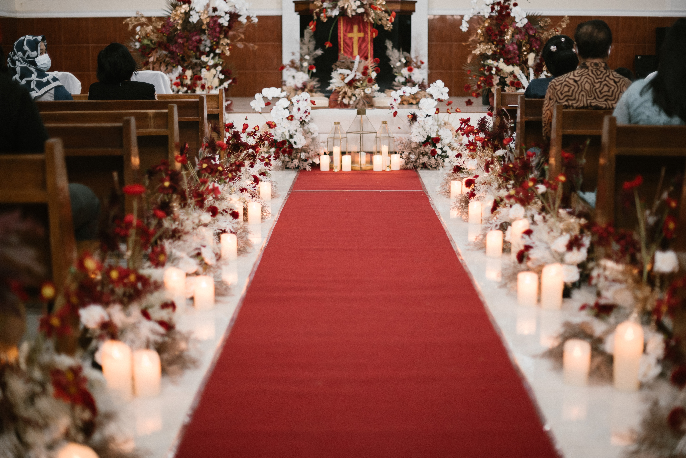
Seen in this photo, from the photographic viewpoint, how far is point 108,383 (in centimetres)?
237

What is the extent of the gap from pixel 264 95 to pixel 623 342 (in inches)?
206

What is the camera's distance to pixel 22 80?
510 centimetres

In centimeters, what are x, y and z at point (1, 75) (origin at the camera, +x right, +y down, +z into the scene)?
(-125, -56, 261)

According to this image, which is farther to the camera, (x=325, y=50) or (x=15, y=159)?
(x=325, y=50)

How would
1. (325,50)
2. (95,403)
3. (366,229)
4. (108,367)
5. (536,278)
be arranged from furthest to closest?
(325,50) > (366,229) > (536,278) > (108,367) > (95,403)

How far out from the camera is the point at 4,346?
2077 millimetres

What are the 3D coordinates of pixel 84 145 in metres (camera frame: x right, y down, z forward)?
(-1.16, -0.37, 3.18)

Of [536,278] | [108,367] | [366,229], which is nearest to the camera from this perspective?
[108,367]

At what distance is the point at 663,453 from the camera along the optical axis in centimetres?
193

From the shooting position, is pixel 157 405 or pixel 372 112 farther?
pixel 372 112

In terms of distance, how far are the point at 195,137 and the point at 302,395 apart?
321 cm

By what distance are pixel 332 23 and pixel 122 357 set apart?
9146 mm

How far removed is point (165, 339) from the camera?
2722 millimetres

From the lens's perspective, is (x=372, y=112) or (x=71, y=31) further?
(x=71, y=31)

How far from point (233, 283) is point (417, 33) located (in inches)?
351

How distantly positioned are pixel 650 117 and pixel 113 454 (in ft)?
8.65

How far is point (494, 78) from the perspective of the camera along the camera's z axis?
8280 mm

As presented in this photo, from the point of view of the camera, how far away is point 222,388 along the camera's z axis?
2493 mm

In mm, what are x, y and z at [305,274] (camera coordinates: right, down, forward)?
(-205, 249, 3855)

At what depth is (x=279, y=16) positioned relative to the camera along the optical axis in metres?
12.0

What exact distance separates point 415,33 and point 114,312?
33.2 ft

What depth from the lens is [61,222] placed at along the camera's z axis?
7.63ft
